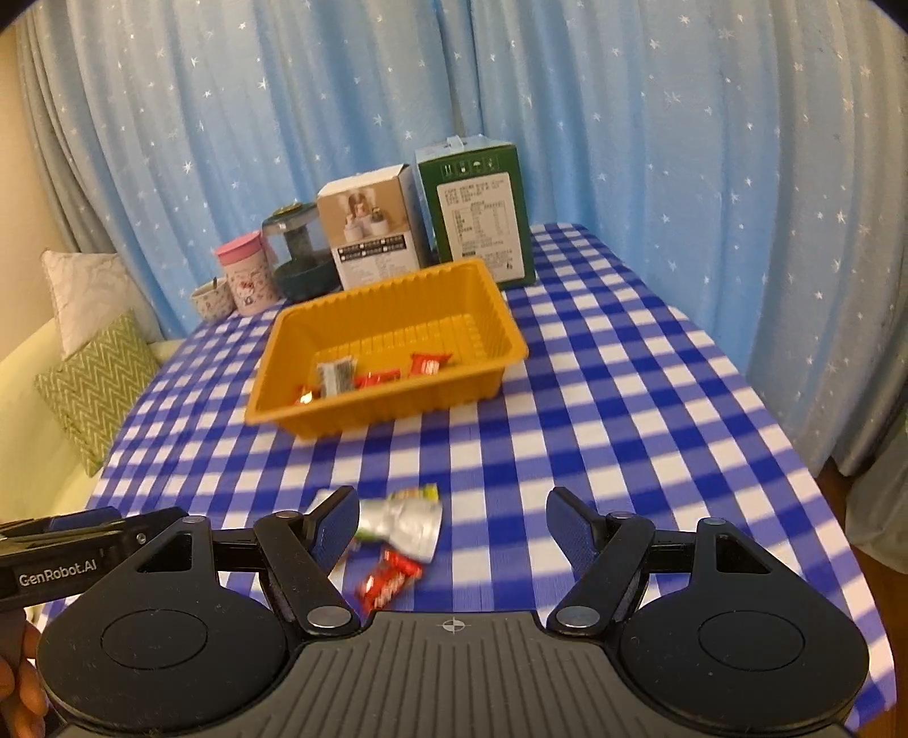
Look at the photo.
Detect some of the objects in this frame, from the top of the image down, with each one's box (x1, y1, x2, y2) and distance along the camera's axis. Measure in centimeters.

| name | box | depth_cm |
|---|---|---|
| green cardboard box | [416, 135, 536, 288] | 49.3 |
| brown and white box | [317, 164, 428, 290] | 59.5 |
| dark food chopper | [261, 203, 340, 303] | 64.5 |
| pink canister | [215, 231, 279, 316] | 67.3 |
| yellow plastic bin | [245, 259, 528, 438] | 53.4 |
| white patterned cup | [190, 278, 236, 324] | 71.8 |
| red snack packet | [409, 354, 452, 376] | 43.8 |
| red snack packet | [355, 369, 401, 389] | 43.9 |
| dark food chopper | [0, 487, 868, 738] | 4.7 |
| red snack packet | [356, 548, 423, 615] | 28.0 |

